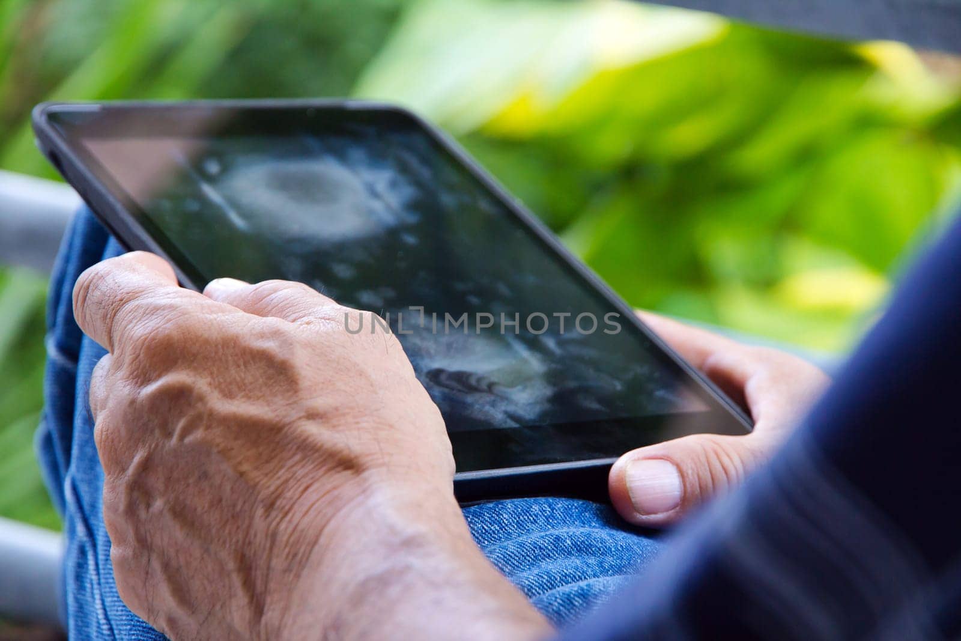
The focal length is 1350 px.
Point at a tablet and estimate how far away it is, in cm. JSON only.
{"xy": [400, 264], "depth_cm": 40.3}
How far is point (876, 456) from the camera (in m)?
0.23
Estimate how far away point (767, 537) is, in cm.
23.9
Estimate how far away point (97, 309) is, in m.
0.35
